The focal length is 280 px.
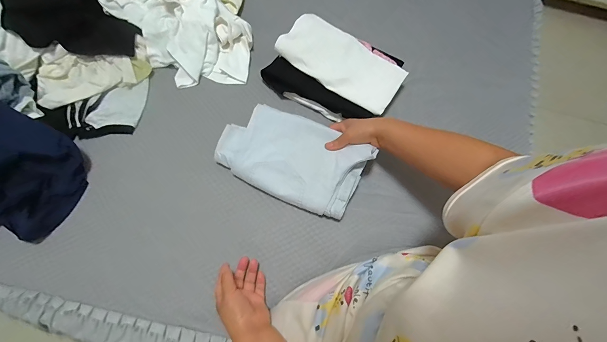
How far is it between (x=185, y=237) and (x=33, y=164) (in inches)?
11.93

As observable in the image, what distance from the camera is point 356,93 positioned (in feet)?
2.02

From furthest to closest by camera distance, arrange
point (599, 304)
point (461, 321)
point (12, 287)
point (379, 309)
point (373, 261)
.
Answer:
1. point (12, 287)
2. point (373, 261)
3. point (379, 309)
4. point (461, 321)
5. point (599, 304)

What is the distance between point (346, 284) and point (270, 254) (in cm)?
16.9

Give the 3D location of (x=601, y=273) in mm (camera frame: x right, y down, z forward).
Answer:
(159, 55, 149)

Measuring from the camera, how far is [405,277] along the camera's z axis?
1.263 feet

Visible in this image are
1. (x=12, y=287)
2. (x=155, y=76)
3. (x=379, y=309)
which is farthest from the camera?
(x=155, y=76)

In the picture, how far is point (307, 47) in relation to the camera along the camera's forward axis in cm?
62.6

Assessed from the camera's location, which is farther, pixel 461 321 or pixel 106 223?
pixel 106 223

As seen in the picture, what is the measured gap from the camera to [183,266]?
1.744 ft

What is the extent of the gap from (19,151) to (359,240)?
2.121ft

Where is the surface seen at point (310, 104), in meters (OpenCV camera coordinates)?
(0.016, -0.149, 0.637)

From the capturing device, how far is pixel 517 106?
69.1cm

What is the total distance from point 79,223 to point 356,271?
1.708 ft

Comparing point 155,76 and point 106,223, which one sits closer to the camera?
point 106,223

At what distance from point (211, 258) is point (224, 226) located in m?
0.06

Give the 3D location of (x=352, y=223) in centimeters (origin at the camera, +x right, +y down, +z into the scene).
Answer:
(9.8, 10.5, 56.5)

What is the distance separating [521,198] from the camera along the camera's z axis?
215 mm

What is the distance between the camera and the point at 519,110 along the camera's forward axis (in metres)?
0.69

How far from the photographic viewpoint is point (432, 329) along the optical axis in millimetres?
239

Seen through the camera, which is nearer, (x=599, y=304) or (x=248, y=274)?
(x=599, y=304)

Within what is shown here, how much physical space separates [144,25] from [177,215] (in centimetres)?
43.3

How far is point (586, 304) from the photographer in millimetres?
154
